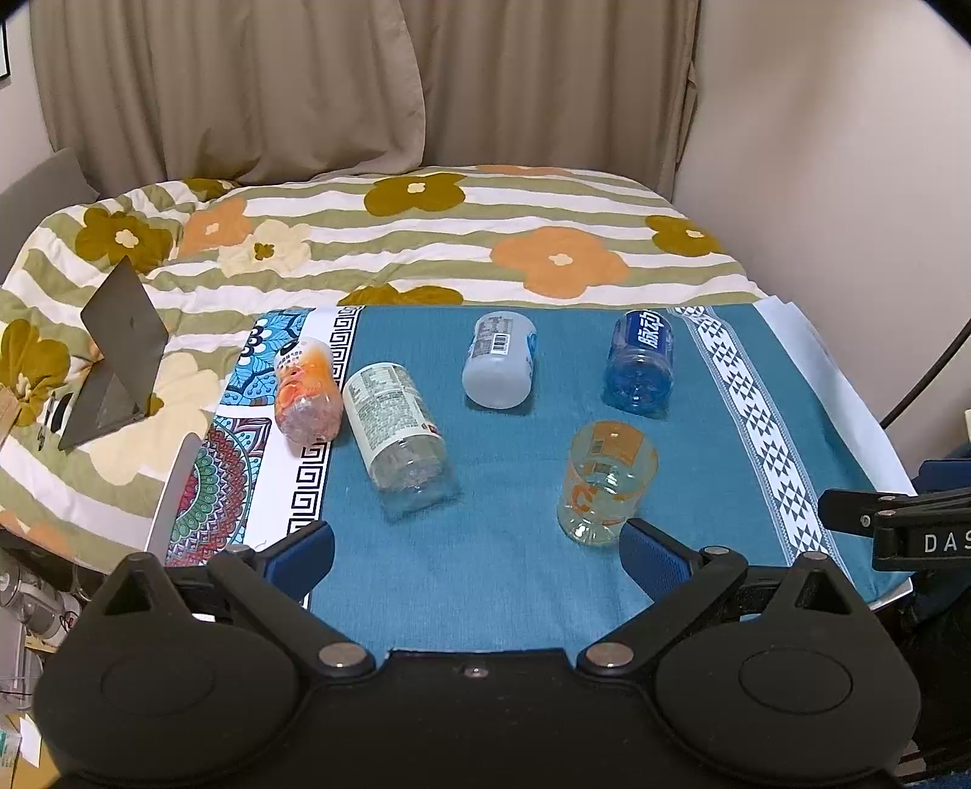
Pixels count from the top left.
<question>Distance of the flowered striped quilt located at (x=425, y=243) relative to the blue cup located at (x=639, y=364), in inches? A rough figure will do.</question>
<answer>27 inches</answer>
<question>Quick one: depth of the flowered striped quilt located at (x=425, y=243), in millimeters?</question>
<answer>928 millimeters</answer>
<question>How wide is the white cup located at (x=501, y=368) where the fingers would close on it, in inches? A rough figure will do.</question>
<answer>2 inches</answer>
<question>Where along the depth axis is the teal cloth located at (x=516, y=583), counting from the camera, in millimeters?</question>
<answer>306 millimeters</answer>
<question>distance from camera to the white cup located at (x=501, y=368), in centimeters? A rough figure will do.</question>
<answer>37 centimeters</answer>
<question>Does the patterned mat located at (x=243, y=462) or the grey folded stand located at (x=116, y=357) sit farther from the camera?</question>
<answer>The grey folded stand</answer>
